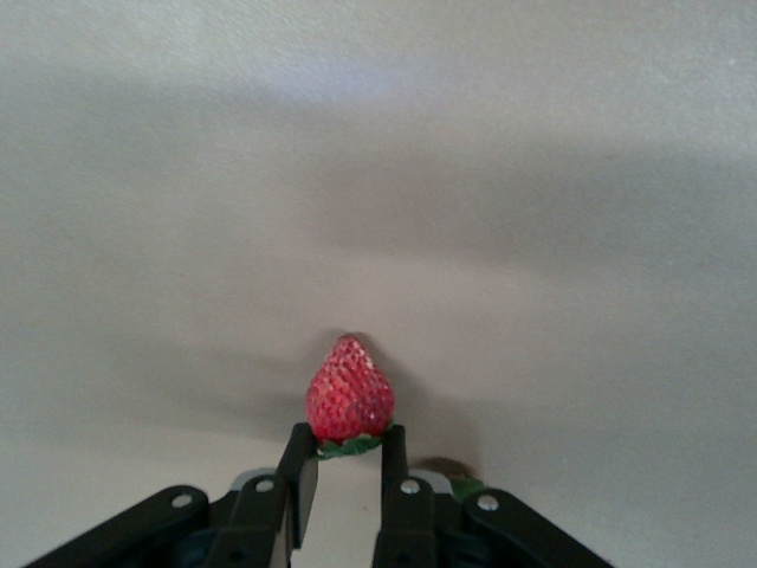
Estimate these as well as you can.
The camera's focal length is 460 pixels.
width check, the small red strawberry near (350, 397) vs 4cm: is it wider
Reply YES or NO.
NO
